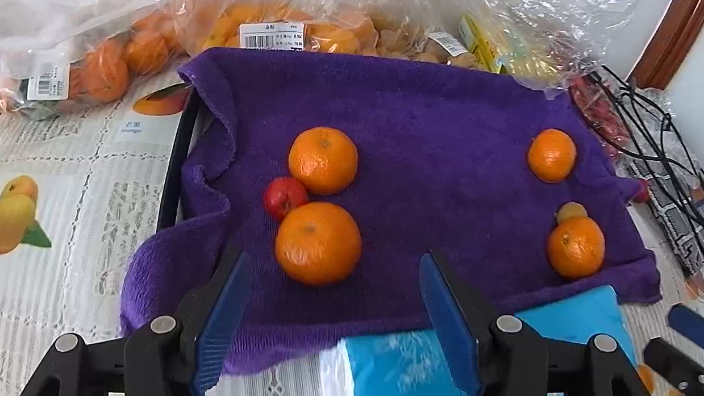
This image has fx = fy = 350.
Q: With respect to the camera, is the orange at pixel column 317, row 240 moved farther or closer when it's brought to the purple towel at pixel column 444, row 178?
A: farther
Q: Direction in the image for moving the purple towel at pixel column 444, row 178 to the orange at pixel column 317, row 240? Answer up or down.
A: down
Q: Direction check: does moving the purple towel at pixel column 444, row 178 to the orange at pixel column 317, row 240 mean going left or right in the image?
A: left
